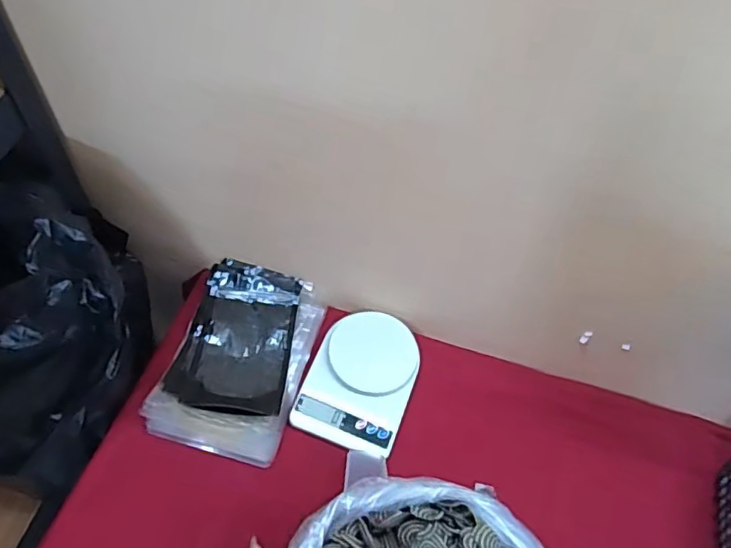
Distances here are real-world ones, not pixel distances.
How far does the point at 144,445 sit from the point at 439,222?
17.45 inches

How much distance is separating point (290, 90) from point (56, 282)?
33.7 cm

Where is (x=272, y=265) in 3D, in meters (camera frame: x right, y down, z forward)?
(-0.129, -0.012, 0.784)

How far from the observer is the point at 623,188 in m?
0.572

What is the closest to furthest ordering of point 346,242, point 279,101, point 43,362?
point 43,362 < point 279,101 < point 346,242

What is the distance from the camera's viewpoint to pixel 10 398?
0.662 metres

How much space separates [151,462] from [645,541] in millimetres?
579

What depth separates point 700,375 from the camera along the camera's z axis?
674 millimetres

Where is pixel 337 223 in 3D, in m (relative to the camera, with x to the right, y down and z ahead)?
(-0.037, -0.067, 0.750)

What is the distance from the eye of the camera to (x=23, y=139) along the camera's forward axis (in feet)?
1.953

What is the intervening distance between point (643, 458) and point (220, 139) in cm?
65.4

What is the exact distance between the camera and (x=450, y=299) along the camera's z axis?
73.3cm

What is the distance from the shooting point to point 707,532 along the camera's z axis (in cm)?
64.2

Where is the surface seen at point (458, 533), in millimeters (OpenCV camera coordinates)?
(84, 237, 522)

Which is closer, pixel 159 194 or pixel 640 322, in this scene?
pixel 640 322

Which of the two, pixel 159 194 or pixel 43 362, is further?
pixel 159 194

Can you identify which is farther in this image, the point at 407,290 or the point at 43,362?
the point at 407,290

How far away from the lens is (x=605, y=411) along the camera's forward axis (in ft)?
2.462

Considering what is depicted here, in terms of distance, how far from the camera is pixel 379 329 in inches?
29.50

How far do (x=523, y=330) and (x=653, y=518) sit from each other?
0.257 metres

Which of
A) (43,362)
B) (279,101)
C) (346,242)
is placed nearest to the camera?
(43,362)

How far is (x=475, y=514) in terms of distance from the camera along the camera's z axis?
21.08 inches

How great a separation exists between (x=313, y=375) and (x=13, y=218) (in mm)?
381
